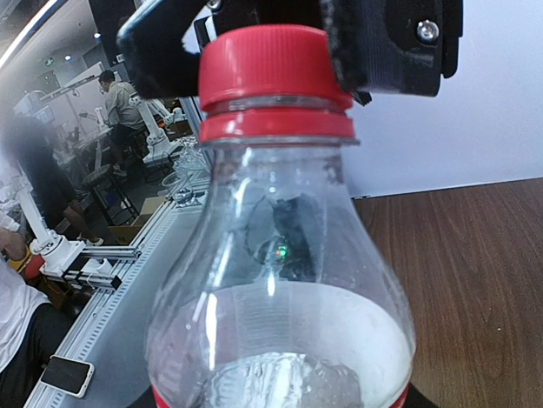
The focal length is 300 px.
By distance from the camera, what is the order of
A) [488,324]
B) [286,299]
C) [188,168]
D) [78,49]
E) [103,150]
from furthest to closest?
[78,49]
[103,150]
[188,168]
[488,324]
[286,299]

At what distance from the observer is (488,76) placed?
46.8 centimetres

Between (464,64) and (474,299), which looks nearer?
(474,299)

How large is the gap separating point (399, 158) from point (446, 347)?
1.429ft

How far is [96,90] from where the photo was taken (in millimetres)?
3016

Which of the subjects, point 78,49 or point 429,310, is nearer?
point 429,310

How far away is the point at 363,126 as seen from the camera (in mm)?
616

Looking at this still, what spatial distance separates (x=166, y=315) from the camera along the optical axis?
6.1 cm

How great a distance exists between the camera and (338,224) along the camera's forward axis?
0.199 ft

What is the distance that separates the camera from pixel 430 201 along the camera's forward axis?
58.6cm

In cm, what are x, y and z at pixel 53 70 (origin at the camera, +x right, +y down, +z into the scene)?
(-298.1, -180.3, 297.4)

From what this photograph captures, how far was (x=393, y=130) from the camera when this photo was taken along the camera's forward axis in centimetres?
60.1

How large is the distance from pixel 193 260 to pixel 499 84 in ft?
2.313

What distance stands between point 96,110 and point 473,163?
12.093 ft

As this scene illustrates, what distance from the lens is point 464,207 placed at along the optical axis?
1.745ft

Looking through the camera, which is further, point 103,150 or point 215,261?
point 103,150

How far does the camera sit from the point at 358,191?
0.714 metres

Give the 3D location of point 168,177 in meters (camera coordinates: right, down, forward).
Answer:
(-0.329, -0.083, 0.908)

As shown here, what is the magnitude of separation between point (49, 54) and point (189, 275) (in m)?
4.778

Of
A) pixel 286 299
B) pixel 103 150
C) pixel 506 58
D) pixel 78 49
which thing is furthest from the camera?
pixel 78 49

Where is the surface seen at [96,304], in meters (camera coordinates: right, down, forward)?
(-0.443, 0.254, 0.624)

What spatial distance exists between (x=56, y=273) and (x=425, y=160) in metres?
1.085

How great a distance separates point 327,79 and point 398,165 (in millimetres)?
653
